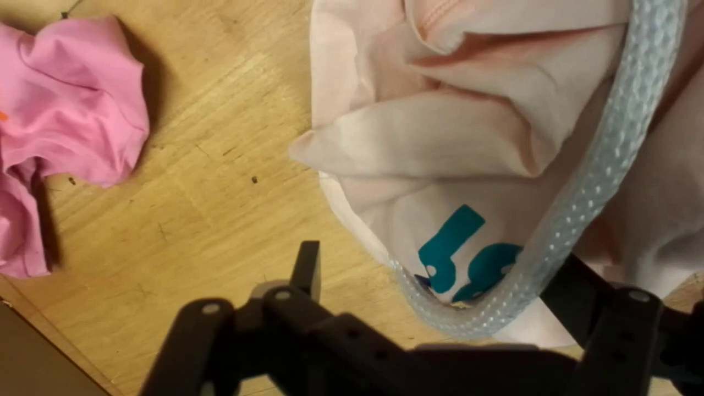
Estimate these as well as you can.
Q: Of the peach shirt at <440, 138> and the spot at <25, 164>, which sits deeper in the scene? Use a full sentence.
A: Of the peach shirt at <440, 138> and the spot at <25, 164>, the more distant from the viewpoint is the spot at <25, 164>.
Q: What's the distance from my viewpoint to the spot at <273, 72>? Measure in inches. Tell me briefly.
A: The depth of the spot at <273, 72> is 9.0 inches.
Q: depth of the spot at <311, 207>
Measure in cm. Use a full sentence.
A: Relative to the camera, the spot at <311, 207> sits at a depth of 26.2 centimetres.
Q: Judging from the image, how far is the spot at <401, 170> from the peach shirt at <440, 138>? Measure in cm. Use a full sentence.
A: As the crow flies, the spot at <401, 170> to the peach shirt at <440, 138> is 2.1 centimetres.
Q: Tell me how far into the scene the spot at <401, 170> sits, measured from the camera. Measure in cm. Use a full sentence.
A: Measured from the camera, the spot at <401, 170> is 15.3 centimetres away.
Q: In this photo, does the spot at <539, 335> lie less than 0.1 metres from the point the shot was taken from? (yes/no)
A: no
